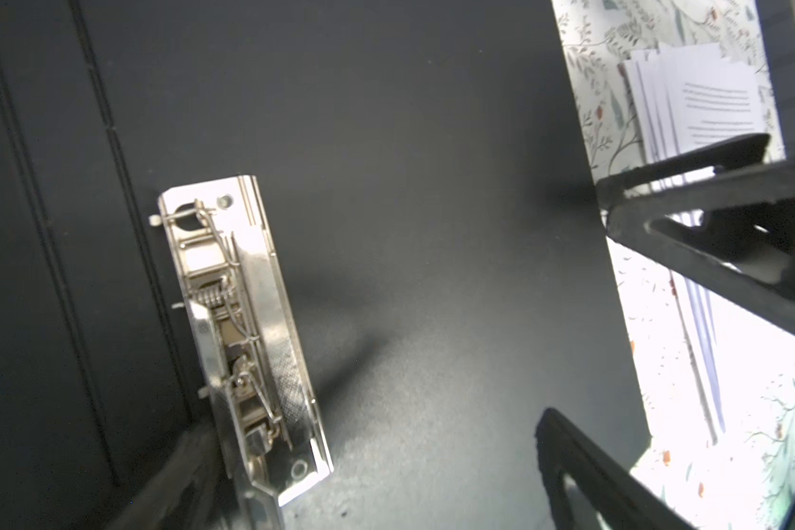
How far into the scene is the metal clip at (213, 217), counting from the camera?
It's about 0.096 meters away.

